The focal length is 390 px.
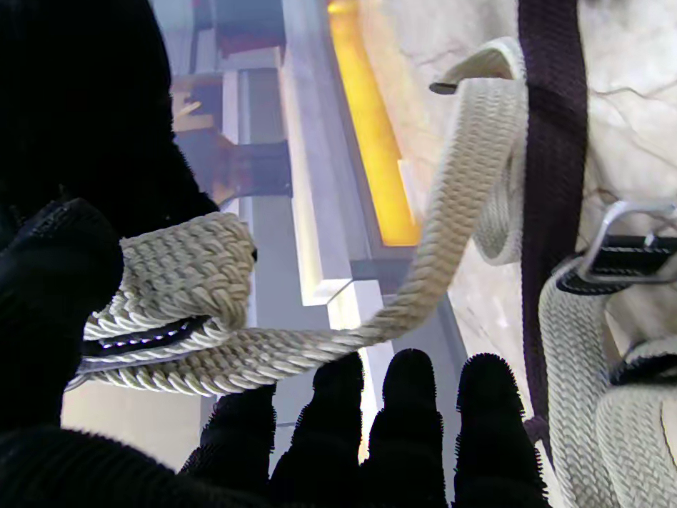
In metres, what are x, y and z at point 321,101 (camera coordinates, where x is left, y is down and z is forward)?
(0.032, -0.265, 0.689)

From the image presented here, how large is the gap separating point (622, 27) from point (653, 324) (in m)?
0.139

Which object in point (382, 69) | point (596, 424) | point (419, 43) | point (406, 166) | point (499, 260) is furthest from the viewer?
point (382, 69)

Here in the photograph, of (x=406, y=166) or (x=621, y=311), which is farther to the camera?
(x=406, y=166)

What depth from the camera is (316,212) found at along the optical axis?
551 millimetres

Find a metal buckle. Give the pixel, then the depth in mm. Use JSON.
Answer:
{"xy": [648, 241], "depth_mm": 170}

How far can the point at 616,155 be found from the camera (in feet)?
0.677

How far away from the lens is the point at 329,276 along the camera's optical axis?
498 mm

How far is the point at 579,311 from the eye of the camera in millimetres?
215

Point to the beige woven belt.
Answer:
[174, 283]

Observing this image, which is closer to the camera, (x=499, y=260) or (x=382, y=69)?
(x=499, y=260)

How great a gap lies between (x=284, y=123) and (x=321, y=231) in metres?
0.228

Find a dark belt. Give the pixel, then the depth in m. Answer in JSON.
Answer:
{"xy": [550, 176], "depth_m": 0.227}

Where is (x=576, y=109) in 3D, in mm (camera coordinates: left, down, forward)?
(-126, -76, 220)

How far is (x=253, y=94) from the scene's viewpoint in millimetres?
686

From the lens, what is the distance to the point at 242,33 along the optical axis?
31.12 inches

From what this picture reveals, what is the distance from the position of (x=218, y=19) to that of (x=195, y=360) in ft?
2.965

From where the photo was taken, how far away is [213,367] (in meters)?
0.108

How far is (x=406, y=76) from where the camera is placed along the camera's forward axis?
54.1 cm

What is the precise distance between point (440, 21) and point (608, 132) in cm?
25.6
